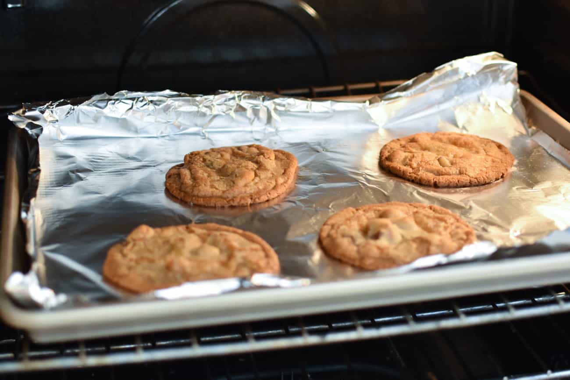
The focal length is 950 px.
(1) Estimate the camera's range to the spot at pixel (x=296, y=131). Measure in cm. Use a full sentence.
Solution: From where the picture was taken, the spot at pixel (x=296, y=131) is about 70.9cm away.
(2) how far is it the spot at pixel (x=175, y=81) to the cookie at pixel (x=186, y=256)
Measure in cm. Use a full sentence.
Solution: A straight line from the spot at pixel (x=175, y=81) to the cookie at pixel (x=186, y=256) would be 20.6cm long.
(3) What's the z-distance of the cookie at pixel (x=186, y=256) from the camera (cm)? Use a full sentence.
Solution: The distance between the lens and the cookie at pixel (x=186, y=256) is 53.7cm.
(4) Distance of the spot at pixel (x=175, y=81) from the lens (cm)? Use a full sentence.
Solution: The camera sees the spot at pixel (x=175, y=81) at a depth of 70.4cm.
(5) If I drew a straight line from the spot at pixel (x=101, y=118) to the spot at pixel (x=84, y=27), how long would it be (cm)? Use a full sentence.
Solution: The distance separating the spot at pixel (x=101, y=118) and the spot at pixel (x=84, y=27) is roughly 6.5cm.
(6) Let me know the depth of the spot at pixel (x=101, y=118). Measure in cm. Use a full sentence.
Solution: Relative to the camera, the spot at pixel (x=101, y=118) sits at a depth of 68.3cm.
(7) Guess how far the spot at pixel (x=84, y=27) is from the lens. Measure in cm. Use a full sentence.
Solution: Along the camera's viewing axis, the spot at pixel (x=84, y=27) is 66.9cm out.
